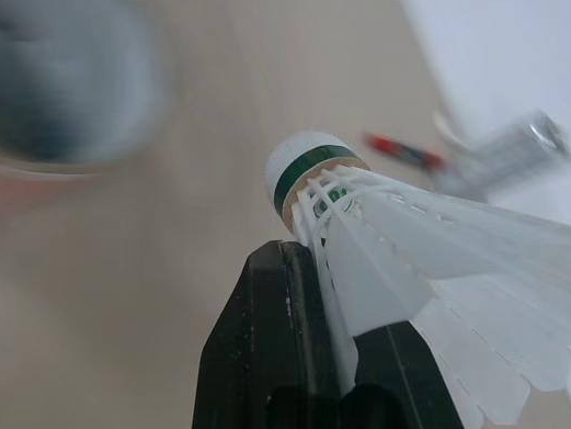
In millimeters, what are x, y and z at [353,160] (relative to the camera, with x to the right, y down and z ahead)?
(16, -13, 104)

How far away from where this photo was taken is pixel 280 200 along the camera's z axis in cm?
10.3

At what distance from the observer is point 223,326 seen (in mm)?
67

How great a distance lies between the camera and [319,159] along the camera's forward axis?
4.06 inches

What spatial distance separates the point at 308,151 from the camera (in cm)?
10.6

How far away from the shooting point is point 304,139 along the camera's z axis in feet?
0.366

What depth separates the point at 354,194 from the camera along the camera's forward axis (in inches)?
3.62

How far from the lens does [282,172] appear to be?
4.15 inches

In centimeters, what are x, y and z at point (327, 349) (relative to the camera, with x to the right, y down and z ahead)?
(0.6, 2.0, 6.3)

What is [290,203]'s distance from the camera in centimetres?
10.0

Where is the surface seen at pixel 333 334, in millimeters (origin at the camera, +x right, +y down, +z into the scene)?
(7, 18, 65)

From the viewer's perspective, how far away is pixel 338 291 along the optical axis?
7.1 centimetres
